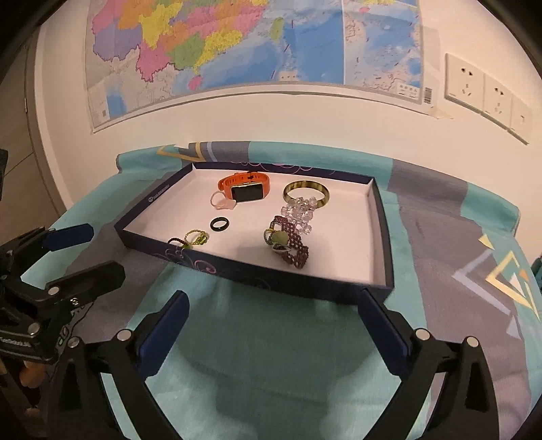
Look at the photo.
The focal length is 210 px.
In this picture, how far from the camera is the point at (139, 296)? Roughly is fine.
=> ~17 cm
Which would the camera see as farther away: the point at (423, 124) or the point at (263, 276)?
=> the point at (423, 124)
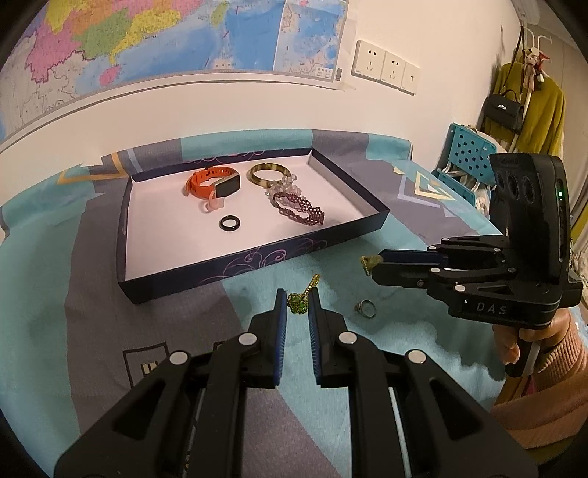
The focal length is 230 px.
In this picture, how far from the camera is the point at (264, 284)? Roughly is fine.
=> ~20 cm
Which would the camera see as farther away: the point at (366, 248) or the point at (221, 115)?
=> the point at (221, 115)
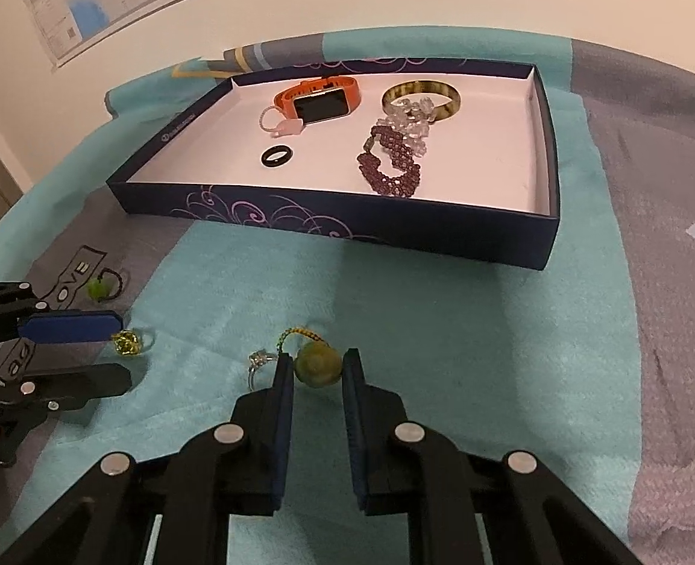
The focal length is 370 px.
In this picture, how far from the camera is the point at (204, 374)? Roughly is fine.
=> ~15 cm
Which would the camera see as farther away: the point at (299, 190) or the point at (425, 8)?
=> the point at (425, 8)
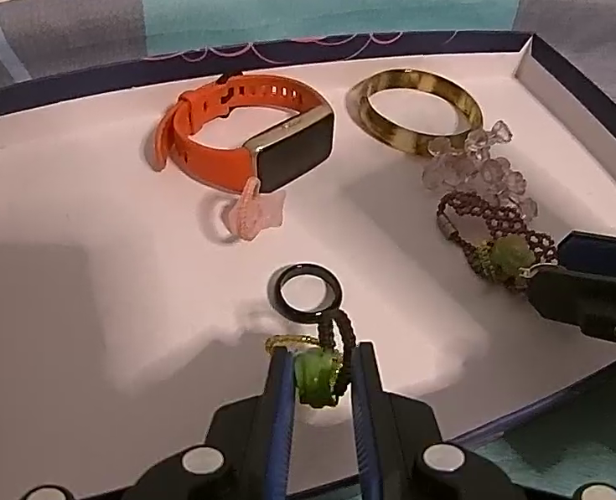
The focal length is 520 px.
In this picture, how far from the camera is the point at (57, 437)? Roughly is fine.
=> ~13 cm
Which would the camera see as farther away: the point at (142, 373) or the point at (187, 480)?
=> the point at (142, 373)
